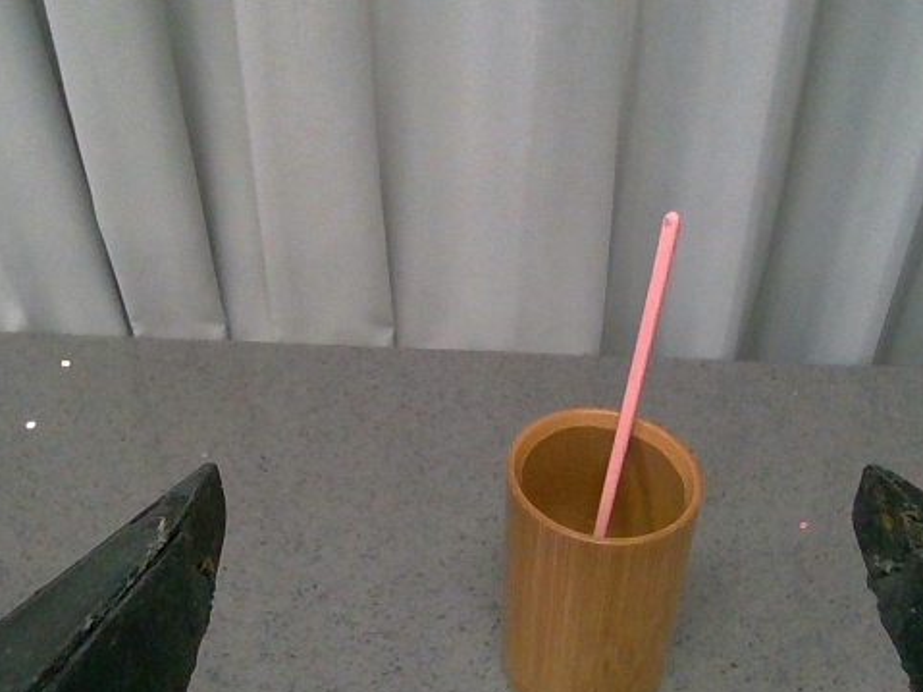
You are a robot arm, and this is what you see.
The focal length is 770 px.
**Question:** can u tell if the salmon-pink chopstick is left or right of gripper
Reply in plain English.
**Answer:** Right.

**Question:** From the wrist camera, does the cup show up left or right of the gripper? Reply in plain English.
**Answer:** I'm going with right.

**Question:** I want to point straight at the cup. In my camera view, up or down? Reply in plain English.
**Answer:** Down, in the image.

